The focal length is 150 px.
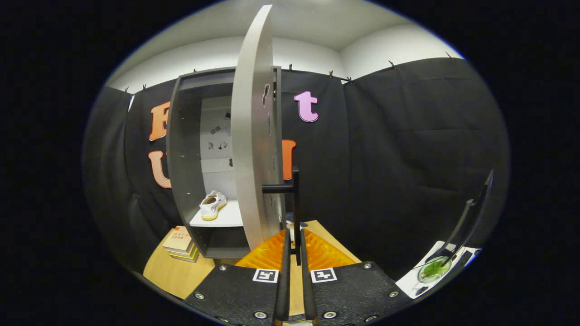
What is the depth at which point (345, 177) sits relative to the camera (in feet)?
3.60

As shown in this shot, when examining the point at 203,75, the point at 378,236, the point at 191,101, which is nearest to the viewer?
the point at 203,75

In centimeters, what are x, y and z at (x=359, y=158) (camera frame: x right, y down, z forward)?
(49.2, -8.8, 103.9)

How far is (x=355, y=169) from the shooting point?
42.72 inches

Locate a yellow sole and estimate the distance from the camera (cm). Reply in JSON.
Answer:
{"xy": [212, 204], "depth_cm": 44.7}

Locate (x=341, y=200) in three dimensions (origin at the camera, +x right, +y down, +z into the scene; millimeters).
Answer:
(381, 291, 1118)

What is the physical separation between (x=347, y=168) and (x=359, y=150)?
189 millimetres

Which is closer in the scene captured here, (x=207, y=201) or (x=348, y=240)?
(x=207, y=201)

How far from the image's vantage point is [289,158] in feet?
3.16

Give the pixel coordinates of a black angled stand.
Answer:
[471, 213]

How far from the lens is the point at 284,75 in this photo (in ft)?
2.94

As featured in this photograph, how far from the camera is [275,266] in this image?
0.260 feet

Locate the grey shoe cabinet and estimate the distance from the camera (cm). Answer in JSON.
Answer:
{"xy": [183, 149], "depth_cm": 42.5}

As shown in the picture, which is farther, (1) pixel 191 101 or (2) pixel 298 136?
(2) pixel 298 136

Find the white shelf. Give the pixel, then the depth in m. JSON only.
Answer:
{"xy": [224, 220], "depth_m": 0.437}

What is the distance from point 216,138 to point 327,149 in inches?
29.13

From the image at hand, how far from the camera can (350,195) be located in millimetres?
1141

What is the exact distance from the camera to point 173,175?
1.122 ft

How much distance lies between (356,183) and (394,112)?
0.66 m

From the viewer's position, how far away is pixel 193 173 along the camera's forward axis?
514 mm

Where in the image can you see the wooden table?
(174, 271)

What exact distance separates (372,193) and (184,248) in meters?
1.19
